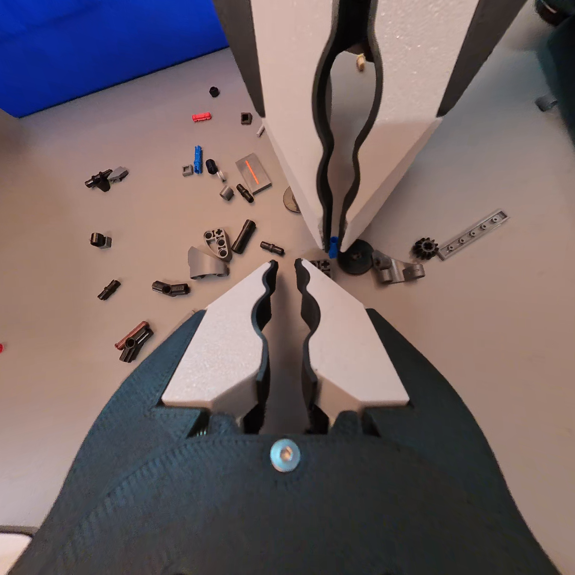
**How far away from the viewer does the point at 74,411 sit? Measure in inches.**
approximately 6.2 inches

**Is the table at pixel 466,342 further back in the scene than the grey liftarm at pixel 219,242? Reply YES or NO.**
NO

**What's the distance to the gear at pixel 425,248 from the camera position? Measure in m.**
approximately 0.150 meters

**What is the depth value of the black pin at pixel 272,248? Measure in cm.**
approximately 16.1 centimeters

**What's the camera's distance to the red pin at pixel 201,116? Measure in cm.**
approximately 20.0 centimeters

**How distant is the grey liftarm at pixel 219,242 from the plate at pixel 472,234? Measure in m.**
approximately 0.162 meters

